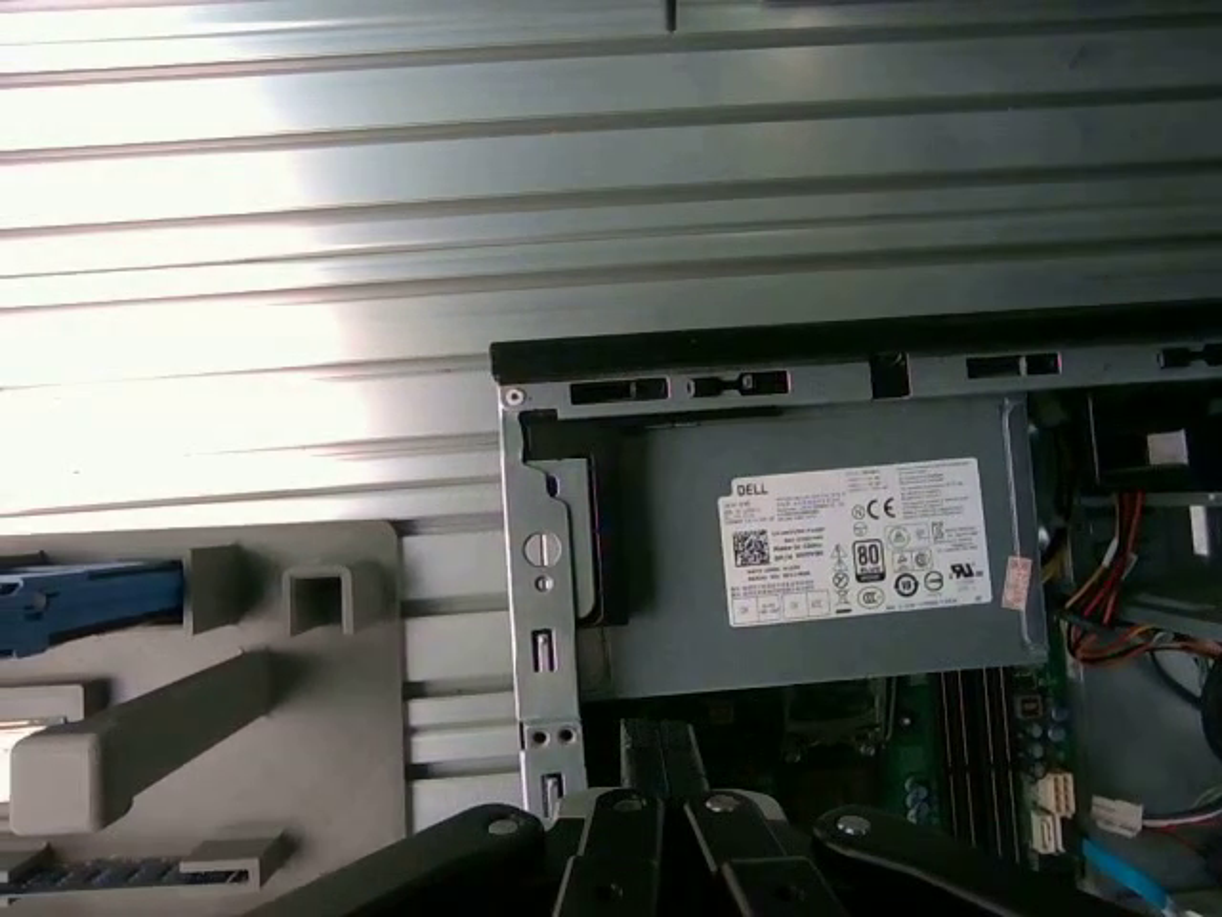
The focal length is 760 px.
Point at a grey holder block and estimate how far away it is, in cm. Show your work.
Position in the image: (325, 593)
Edge pixels: (283, 599), (384, 599)
Size in pixels = 384 - 283 = 101 px
Real size ≈ 4.7 cm
Distance = focal length * real size / size in pixels = 760 * 4.7 / 101 = 35.4 cm
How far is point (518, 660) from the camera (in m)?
0.200
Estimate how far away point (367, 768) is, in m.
0.363
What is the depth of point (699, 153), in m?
0.384
